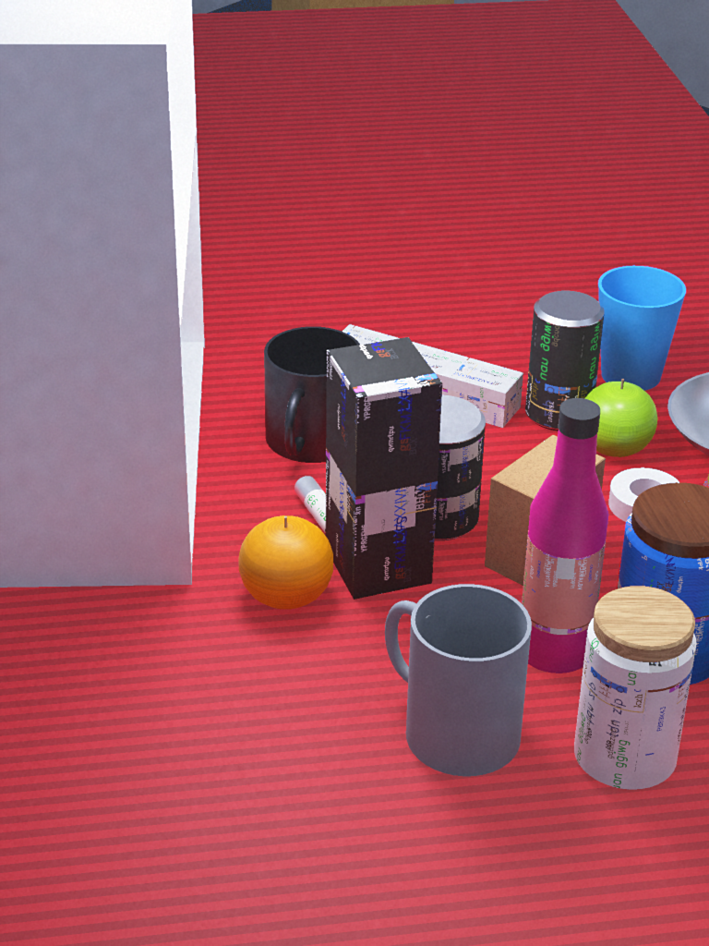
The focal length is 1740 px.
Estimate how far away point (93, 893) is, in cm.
119.5
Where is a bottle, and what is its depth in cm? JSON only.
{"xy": [566, 544], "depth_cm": 131.8}
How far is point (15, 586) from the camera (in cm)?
146.9
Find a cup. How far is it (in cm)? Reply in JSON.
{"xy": [638, 327], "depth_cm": 169.2}
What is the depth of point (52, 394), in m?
1.364
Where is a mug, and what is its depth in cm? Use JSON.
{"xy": [299, 393], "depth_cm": 157.6}
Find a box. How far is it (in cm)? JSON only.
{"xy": [381, 465], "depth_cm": 139.4}
